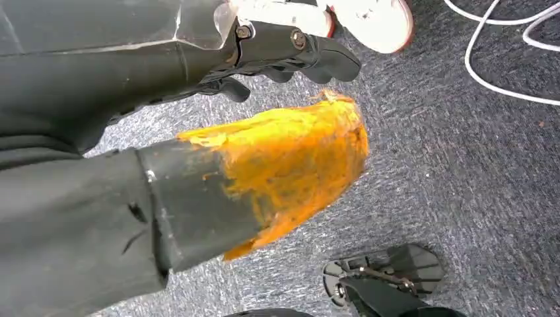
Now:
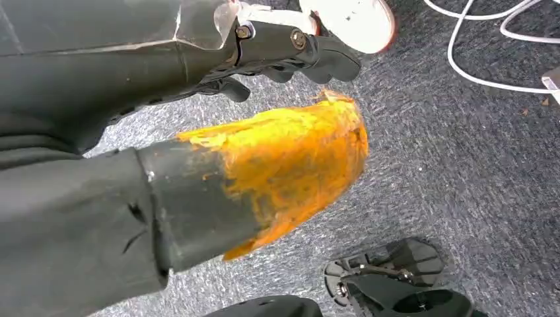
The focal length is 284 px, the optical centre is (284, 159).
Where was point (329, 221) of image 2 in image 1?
[332, 221]
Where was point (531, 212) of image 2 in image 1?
[538, 227]
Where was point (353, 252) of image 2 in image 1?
[353, 254]
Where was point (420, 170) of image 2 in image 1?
[428, 176]
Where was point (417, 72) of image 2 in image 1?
[432, 76]
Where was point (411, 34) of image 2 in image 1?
[428, 35]
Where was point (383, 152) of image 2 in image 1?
[390, 155]
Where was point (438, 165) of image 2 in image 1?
[446, 172]
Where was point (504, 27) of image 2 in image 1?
[526, 34]
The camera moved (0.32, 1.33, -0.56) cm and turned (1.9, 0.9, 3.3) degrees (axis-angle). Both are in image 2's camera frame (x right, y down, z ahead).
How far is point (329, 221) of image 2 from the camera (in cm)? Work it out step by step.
Match in image 1: (332, 221)
Lens distortion: small
Corrected for the turn = (332, 221) rotated by (-1.9, -0.9, -3.3) degrees = (332, 228)
Shift in y = 228 - 221 = 7 px, too small to triangulate
Depth ~ 61.2 cm
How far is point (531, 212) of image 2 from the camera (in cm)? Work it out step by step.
Match in image 1: (538, 227)
Lens distortion: small
Corrected for the turn = (538, 227) rotated by (-1.9, -0.9, -3.3) degrees = (536, 221)
Shift in y = 221 - 212 = 9 px, too small to triangulate
Depth ~ 45.7 cm
